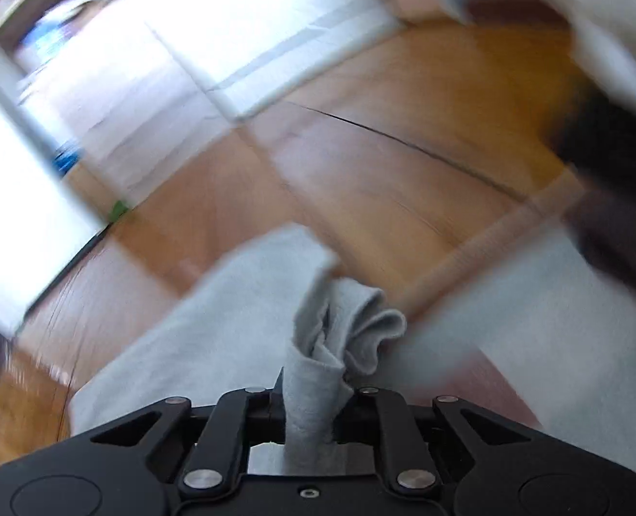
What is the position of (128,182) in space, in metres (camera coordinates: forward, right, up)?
(1.048, -0.612, 0.261)

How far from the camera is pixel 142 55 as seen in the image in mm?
874

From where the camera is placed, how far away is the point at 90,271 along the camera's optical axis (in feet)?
2.777

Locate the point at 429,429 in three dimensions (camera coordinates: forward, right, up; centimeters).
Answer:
(7.8, 2.8, -4.1)

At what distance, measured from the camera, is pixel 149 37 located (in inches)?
33.60

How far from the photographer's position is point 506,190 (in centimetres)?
23.1

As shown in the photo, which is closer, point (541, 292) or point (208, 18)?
point (541, 292)

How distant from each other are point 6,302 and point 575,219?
6.213ft

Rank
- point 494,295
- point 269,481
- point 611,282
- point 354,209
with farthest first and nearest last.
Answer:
point 354,209 → point 494,295 → point 611,282 → point 269,481

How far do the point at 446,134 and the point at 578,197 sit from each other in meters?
0.174

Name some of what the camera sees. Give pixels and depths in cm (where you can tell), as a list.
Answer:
- grey garment [314,383]
- pale rug [555,325]: 14.0 cm
- wooden floor [387,166]: 34.6 cm

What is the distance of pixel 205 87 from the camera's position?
0.994 metres

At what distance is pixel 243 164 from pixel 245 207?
7.95 inches

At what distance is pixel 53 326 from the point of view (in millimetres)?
729

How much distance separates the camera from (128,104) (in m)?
0.934

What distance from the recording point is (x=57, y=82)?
2.667ft

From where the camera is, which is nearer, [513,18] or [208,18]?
[513,18]

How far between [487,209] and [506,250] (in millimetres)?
46
